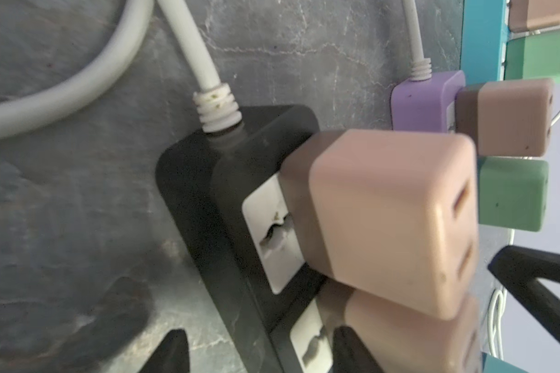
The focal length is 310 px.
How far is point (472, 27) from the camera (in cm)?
29.0
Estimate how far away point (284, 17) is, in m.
0.13
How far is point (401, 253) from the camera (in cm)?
7.4
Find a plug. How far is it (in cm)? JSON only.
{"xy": [378, 190], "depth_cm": 7.1}
